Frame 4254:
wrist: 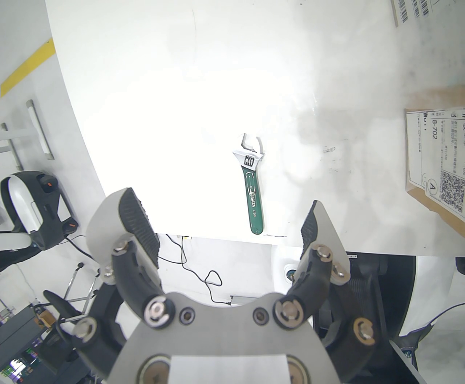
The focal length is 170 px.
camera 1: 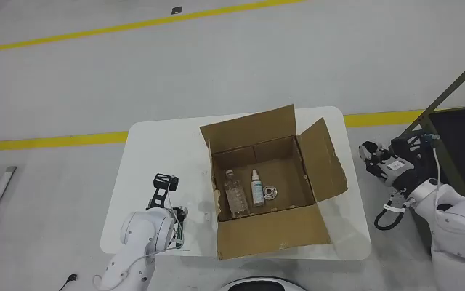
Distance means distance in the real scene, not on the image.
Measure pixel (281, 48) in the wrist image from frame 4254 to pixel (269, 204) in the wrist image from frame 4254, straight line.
approximately 192 millimetres
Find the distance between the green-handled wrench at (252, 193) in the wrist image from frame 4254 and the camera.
approximately 254 millimetres
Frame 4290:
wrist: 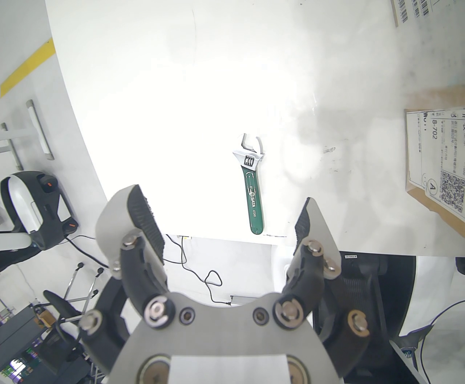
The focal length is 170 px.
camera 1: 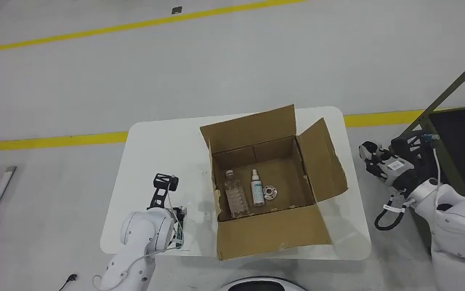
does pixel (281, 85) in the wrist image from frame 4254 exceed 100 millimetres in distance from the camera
yes
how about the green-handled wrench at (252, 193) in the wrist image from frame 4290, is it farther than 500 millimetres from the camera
no
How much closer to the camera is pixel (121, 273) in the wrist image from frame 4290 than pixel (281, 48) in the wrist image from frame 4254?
106 millimetres
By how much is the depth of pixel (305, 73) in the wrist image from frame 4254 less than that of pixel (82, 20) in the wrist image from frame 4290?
51 millimetres
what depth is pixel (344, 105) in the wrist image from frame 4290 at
approximately 185 millimetres
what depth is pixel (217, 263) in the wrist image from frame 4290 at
approximately 1193 millimetres
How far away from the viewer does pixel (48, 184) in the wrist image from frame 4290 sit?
approximately 1424 millimetres
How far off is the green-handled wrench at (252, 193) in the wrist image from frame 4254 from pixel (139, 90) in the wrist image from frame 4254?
approximately 230 millimetres
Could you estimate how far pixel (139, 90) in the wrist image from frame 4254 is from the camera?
approximately 254 millimetres
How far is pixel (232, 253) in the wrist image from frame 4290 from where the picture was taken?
approximately 1124 millimetres
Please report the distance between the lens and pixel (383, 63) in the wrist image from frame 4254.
approximately 159 millimetres
